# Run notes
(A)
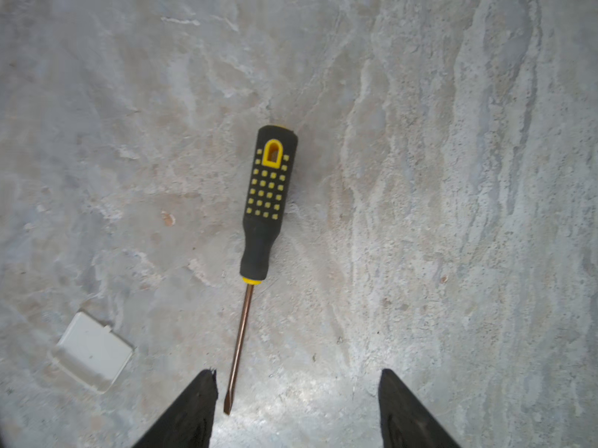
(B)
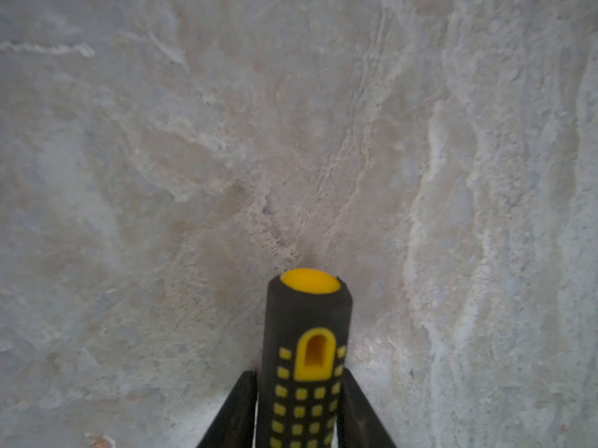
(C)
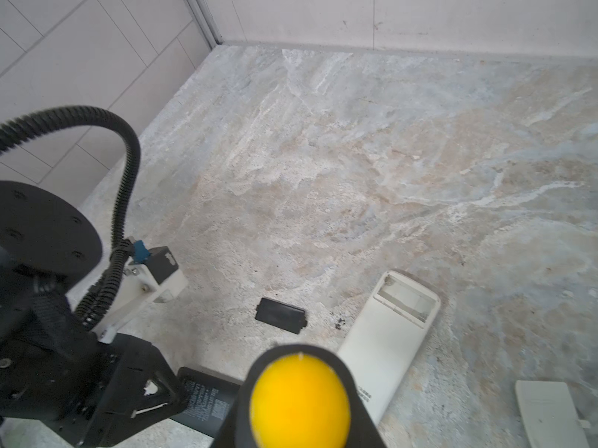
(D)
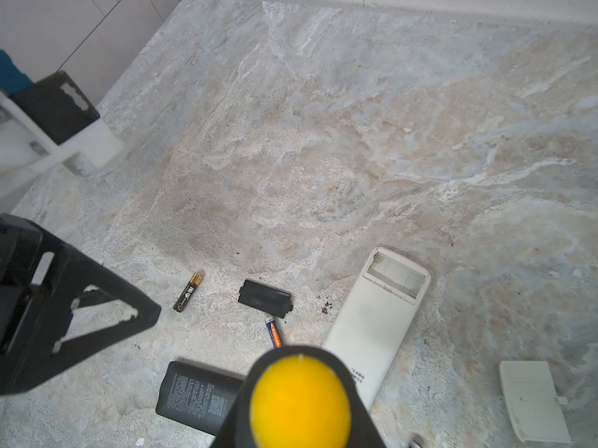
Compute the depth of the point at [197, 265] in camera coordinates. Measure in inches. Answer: 11.3
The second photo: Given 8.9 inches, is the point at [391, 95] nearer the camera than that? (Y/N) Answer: Y
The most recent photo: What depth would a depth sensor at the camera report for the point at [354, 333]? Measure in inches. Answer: 8.3
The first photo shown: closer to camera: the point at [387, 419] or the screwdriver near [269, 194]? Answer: point at [387, 419]
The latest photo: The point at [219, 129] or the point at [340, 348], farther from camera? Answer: point at [219, 129]
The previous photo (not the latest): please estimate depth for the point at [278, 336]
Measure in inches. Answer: 10.2
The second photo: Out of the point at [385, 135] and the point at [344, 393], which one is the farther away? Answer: point at [385, 135]
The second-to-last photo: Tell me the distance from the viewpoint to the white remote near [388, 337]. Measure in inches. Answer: 8.6
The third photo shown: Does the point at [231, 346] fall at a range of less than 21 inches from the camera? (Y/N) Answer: Y
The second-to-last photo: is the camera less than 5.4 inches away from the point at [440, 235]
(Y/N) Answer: N
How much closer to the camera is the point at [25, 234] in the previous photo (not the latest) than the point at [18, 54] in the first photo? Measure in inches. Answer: 2.6
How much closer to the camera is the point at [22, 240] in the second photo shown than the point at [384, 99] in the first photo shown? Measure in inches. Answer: 4.1
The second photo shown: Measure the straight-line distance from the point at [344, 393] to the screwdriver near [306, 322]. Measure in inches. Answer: 1.1
